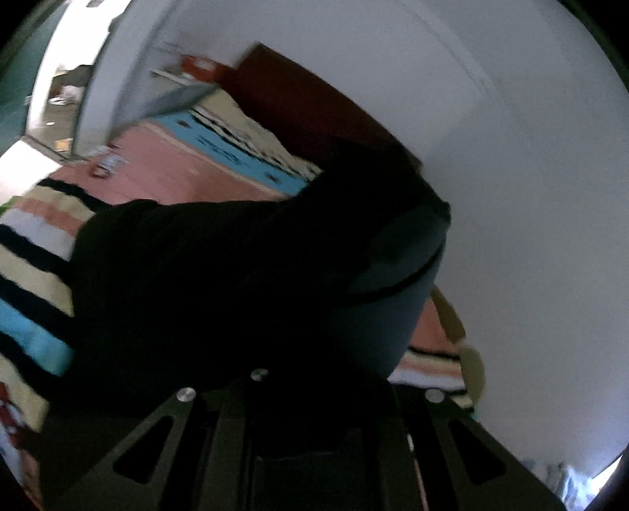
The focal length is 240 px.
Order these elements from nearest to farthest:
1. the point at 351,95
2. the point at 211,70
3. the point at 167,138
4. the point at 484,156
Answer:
1. the point at 167,138
2. the point at 211,70
3. the point at 484,156
4. the point at 351,95

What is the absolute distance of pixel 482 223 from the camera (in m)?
1.02

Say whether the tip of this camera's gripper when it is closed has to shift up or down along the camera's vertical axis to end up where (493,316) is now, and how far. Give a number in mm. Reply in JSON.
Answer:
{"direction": "down", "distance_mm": 188}

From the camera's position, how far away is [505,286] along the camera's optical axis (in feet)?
2.63

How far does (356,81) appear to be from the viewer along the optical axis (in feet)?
4.08

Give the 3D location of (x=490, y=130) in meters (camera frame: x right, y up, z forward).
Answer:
(1.209, 0.908, 1.097)

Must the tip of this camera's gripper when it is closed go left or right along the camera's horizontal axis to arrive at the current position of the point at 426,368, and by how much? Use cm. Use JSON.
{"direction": "right", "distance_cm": 39.0}

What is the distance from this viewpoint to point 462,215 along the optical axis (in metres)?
1.17

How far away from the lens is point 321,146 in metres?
1.41

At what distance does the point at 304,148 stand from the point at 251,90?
51.7 cm

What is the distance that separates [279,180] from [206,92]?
0.81m

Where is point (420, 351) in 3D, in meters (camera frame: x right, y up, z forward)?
(0.389, -0.309, 0.758)

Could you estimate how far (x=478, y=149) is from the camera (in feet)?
3.81

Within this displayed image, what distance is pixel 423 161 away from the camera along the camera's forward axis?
1.63 m

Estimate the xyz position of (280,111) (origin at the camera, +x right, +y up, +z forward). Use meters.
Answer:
(-0.184, 0.931, 1.245)

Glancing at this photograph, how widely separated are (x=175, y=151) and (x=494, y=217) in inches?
56.88

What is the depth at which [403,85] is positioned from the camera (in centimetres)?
125.5

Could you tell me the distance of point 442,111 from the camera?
135.7 cm

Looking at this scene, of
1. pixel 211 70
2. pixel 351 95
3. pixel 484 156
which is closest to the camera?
pixel 211 70

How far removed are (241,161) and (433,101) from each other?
147.3 centimetres

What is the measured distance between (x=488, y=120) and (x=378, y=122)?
0.84m

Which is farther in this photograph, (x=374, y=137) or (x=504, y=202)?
(x=374, y=137)

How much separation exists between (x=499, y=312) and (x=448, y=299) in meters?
0.30

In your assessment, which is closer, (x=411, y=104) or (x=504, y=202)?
(x=504, y=202)

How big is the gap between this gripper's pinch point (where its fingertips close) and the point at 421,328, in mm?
904

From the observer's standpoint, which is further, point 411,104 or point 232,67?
point 411,104

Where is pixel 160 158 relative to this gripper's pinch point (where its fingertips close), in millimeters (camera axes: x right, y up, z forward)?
(-458, 356, 446)
